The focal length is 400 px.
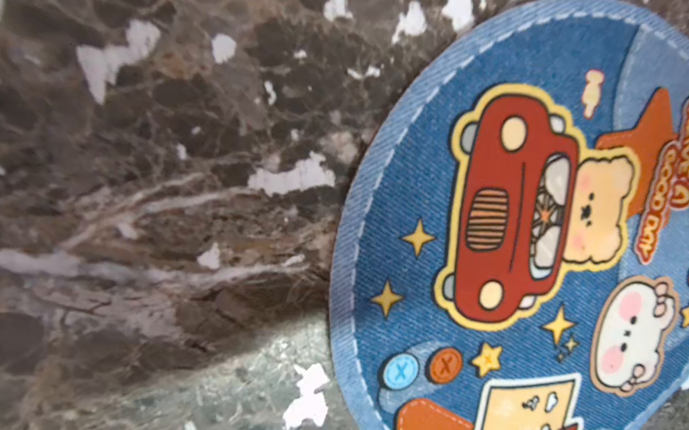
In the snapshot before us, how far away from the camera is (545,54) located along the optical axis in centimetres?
12.2

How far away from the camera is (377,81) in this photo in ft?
0.38

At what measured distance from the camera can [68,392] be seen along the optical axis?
0.380 ft

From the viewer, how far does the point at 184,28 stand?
0.10 m

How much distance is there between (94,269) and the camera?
0.11 meters

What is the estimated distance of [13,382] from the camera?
112mm

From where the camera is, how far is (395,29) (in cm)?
11.3

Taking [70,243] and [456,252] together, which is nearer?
[70,243]

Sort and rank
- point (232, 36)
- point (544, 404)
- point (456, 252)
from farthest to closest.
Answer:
point (544, 404)
point (456, 252)
point (232, 36)

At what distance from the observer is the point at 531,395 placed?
0.490ft

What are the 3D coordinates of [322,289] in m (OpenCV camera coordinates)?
(-0.006, 0.022, 0.125)

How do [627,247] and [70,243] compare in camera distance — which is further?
[627,247]

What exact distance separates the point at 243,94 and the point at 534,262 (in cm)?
10.9

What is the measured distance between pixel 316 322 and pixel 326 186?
41 millimetres

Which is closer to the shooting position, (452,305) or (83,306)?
(83,306)

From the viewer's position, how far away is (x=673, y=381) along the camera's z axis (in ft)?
0.55

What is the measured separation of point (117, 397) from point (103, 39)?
88mm

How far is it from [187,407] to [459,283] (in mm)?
92

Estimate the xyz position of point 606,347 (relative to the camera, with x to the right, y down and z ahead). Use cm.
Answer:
(11.0, 5.2, 15.2)

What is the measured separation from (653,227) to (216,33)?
0.17 meters

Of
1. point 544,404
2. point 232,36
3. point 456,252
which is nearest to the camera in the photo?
point 232,36

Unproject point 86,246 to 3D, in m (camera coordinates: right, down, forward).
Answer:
(-0.064, 0.008, 0.109)

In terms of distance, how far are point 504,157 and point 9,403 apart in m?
0.15
